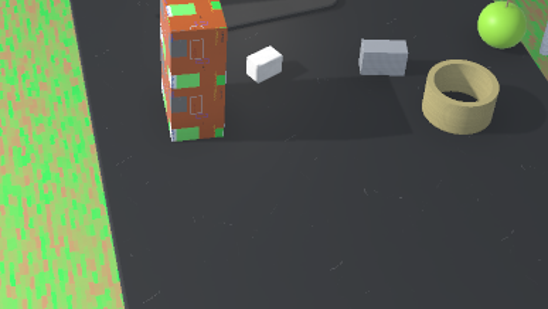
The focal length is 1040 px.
Please report the distance between the lens and the block at (264, 64). Give it in meters. Round it. Tell me briefly. -> Close to 1.4 m.
What depth would a depth sensor at the camera report for the point at (401, 61)? Give it in meters. Round it. Tell me briefly. -> I'd say 1.4 m.
Report the depth value at the box at (193, 58). Give it in meters. Round it. Tell me briefly. -> Its depth is about 1.2 m.
Which is at less depth: the point at (249, 46) or the point at (197, 87)? Tell me briefly. -> I'd say the point at (197, 87).
is the point at (469, 65) closer than 2 m to the camera
Yes or no? -> Yes
